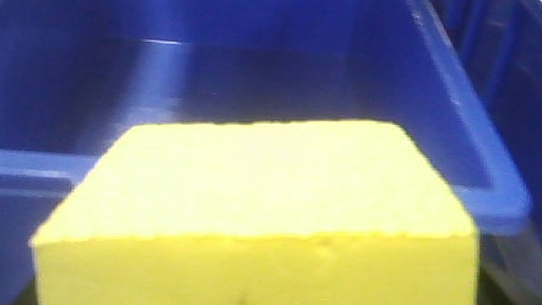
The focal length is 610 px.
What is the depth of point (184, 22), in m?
0.74
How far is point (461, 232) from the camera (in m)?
0.07
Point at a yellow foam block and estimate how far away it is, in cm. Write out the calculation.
Location: (259, 284)
Edge pixels: (38, 284), (475, 284)
Size in the image = 475 - 38 = 437 px
Real size ≈ 5.5 cm
Depth = focal length · real size / size in the image = 610 · 5.5 / 437 = 7.7 cm
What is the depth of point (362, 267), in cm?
7.4
